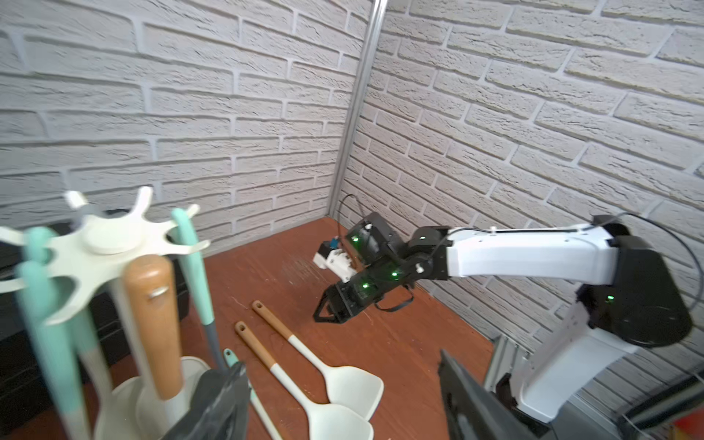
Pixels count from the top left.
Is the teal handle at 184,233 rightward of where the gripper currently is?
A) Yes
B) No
B
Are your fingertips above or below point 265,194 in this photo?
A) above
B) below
B
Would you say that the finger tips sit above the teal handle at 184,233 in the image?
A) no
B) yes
A
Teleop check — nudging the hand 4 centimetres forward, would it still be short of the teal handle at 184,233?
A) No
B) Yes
B
